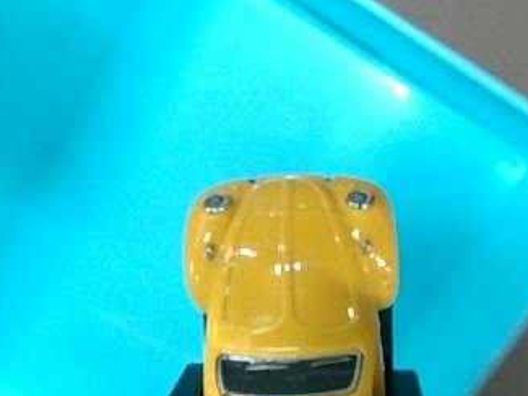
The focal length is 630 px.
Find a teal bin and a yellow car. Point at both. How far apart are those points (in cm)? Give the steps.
Teal bin: at (151, 54), depth ≈ 33.9 cm
Yellow car: at (293, 268), depth ≈ 13.3 cm
Difference across the image ≈ 12.7 cm
Depth difference = 33.9 - 13.3 = 20.6 cm
Total distance = sqrt(difference across the image^2 + depth difference^2) = sqrt(12.7^2 + 20.6^2) = 24.2 cm
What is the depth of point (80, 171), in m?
0.35
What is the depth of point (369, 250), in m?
0.14
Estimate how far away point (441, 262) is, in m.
0.34
